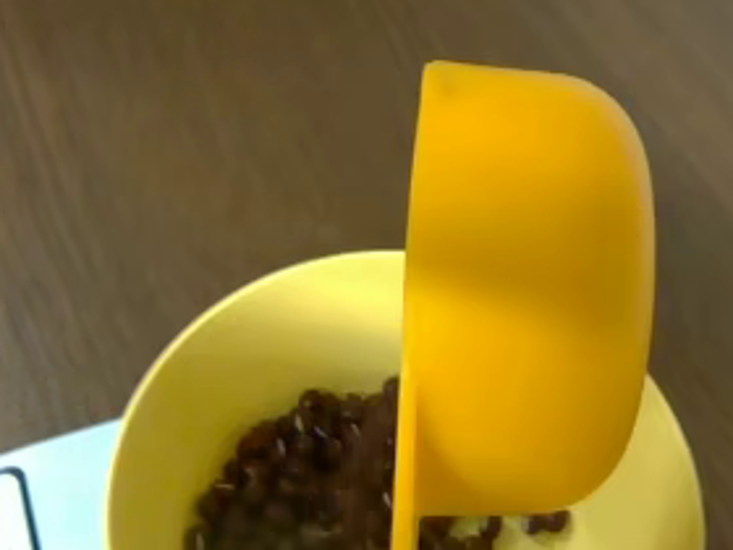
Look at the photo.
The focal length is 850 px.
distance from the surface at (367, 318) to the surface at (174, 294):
4 inches
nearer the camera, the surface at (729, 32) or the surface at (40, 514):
The surface at (40, 514)
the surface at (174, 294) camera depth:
12 inches
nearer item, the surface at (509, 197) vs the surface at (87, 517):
The surface at (509, 197)
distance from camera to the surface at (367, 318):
8 inches
